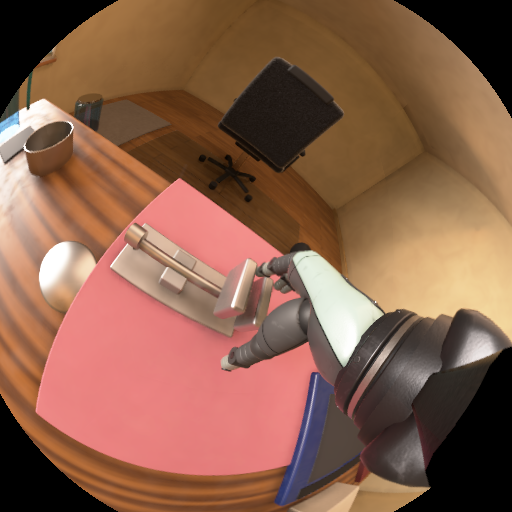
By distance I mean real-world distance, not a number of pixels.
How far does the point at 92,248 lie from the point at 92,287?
5.9cm

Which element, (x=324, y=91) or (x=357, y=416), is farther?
(x=324, y=91)

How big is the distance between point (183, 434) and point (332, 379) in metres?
0.228

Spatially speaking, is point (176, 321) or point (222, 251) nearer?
point (176, 321)

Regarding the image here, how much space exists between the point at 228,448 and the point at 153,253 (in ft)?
0.998

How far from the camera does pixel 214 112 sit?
92.90 inches

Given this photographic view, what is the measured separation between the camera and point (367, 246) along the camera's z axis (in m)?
2.402

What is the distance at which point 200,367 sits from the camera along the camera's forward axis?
0.194 meters

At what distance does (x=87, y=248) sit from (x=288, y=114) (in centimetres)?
120.2

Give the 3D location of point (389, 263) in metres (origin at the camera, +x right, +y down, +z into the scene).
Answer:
(1.826, 0.103, 1.910)

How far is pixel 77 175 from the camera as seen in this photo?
0.553 feet

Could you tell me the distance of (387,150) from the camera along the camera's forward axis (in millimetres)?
2275

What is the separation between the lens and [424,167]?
183.1cm

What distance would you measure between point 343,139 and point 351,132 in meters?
0.222

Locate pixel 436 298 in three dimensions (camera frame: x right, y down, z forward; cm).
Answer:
(194.1, 45.7, 112.0)

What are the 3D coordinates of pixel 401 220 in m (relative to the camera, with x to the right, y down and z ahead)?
(2.242, -0.547, 2.006)

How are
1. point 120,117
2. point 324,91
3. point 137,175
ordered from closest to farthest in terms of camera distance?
1. point 137,175
2. point 324,91
3. point 120,117

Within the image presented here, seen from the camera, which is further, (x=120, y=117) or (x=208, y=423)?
(x=120, y=117)

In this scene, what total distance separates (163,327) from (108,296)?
0.082 metres

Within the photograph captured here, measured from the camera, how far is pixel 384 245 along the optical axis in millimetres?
2118

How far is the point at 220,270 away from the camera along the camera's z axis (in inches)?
11.20

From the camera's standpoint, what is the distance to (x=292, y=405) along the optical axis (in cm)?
24.2

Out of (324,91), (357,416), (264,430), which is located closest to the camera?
(357,416)
